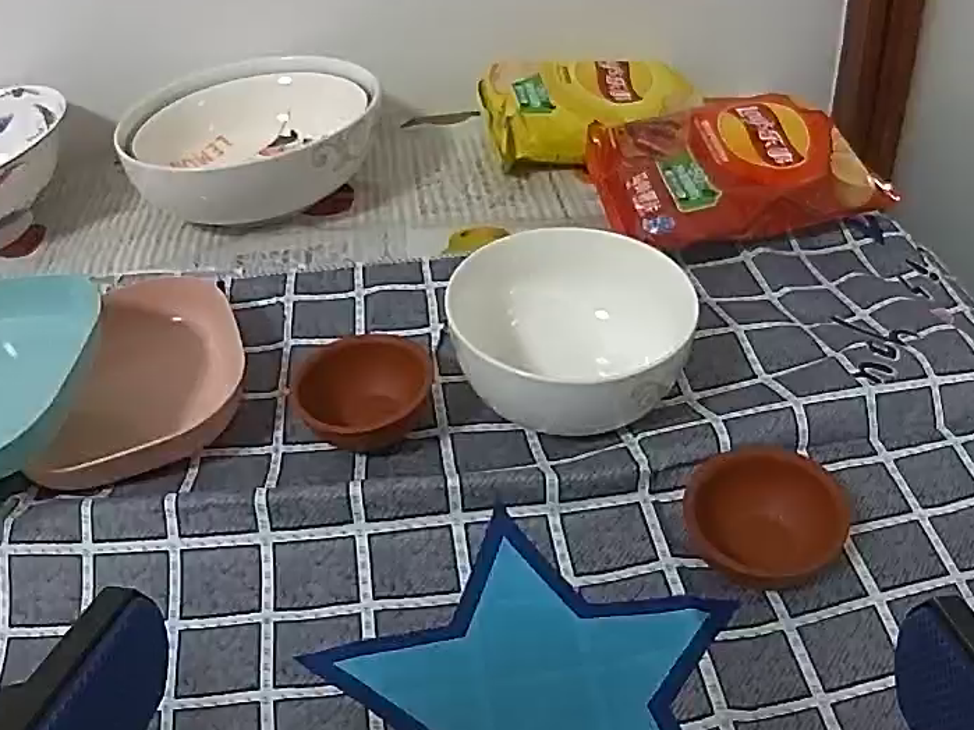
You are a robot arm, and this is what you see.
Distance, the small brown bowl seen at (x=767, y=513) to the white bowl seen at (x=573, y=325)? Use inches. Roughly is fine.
6 in
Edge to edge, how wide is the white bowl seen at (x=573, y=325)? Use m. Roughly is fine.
0.12 m
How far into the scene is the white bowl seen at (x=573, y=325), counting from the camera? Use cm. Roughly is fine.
46 cm
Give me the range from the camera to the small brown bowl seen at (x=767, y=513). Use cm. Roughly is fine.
37 cm
